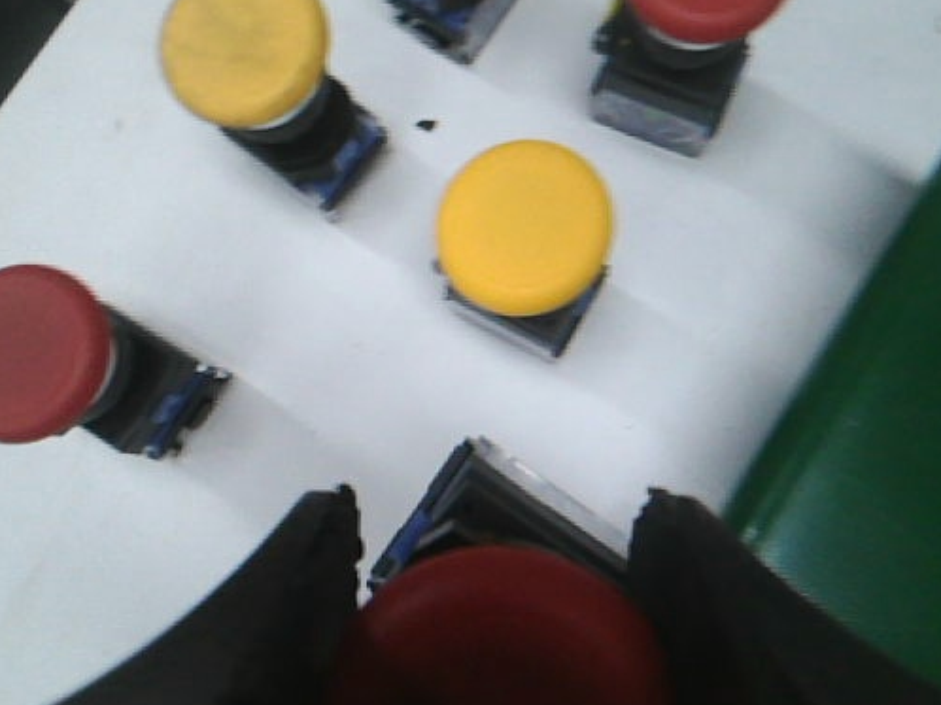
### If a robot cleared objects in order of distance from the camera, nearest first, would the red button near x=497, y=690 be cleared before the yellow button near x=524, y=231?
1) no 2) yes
2) yes

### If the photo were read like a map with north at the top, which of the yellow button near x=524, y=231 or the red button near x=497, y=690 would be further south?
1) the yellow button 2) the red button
2) the red button

